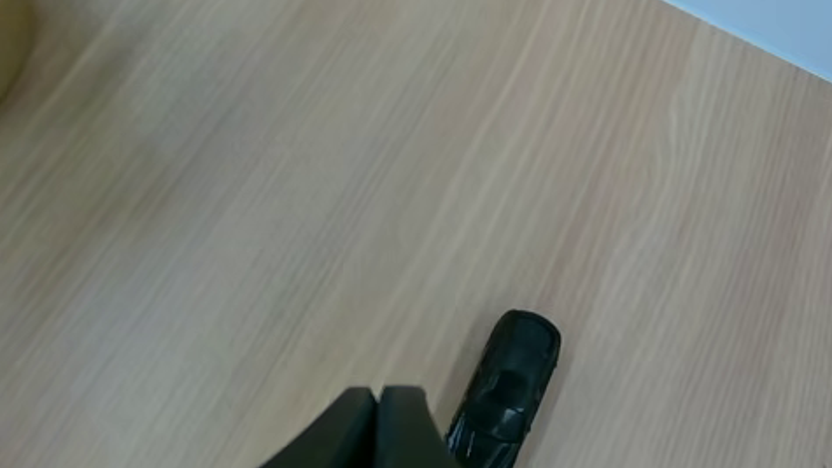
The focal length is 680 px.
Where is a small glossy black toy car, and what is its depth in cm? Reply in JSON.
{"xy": [493, 423], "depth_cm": 25.3}
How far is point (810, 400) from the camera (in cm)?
29.7
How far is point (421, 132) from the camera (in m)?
0.312
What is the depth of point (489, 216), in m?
0.303
